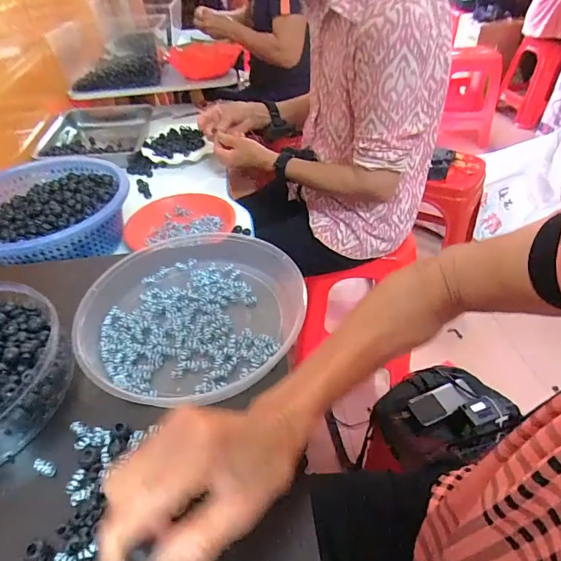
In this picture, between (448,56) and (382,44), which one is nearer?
(382,44)

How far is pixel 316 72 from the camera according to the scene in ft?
2.674

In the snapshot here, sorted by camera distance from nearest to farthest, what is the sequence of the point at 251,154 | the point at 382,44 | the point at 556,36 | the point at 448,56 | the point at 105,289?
the point at 105,289, the point at 382,44, the point at 448,56, the point at 251,154, the point at 556,36

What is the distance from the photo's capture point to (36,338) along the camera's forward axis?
15.69 inches

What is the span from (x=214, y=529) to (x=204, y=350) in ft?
0.671

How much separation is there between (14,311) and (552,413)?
488 mm

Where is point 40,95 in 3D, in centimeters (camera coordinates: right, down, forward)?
(-74.1, -57.2, 125.0)

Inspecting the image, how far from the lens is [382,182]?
0.744 meters

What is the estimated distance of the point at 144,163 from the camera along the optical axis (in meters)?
0.953

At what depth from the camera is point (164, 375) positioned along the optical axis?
394 millimetres

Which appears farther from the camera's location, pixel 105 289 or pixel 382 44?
pixel 382 44

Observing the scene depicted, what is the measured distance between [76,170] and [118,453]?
2.100 ft

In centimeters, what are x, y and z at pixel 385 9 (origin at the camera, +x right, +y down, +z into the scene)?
(14.6, -37.5, 56.2)

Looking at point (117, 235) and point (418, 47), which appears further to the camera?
point (117, 235)

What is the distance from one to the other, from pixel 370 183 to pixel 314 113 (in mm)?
205

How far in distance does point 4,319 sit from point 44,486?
6.77 inches

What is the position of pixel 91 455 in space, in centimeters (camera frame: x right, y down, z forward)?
(-15.4, 14.3, 33.1)

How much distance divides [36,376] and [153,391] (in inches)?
3.97

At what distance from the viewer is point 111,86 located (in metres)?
1.199

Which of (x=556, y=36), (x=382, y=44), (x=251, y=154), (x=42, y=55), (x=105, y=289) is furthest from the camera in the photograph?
(x=556, y=36)

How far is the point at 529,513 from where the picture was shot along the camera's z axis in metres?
0.259

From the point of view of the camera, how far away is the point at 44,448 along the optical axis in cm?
35.7

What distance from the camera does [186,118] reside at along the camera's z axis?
47.47 inches
